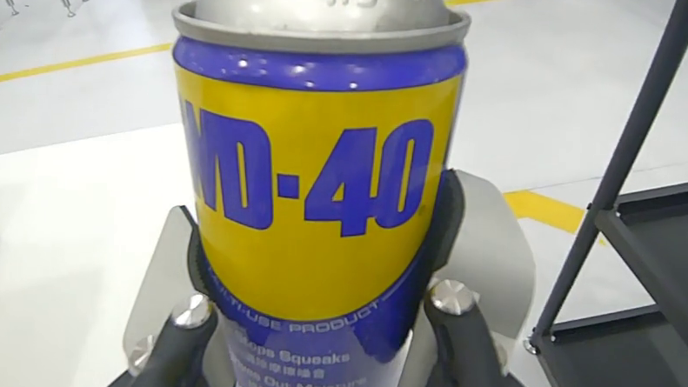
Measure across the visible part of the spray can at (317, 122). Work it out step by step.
True span: about 5.3 cm
Edges: (183, 116), (451, 128)
Apparent span = sqrt((451 - 183)^2 + (128 - 116)^2) = 268 px
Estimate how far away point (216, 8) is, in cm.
7.4
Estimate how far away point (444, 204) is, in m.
0.099
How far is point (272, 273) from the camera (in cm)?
8.7
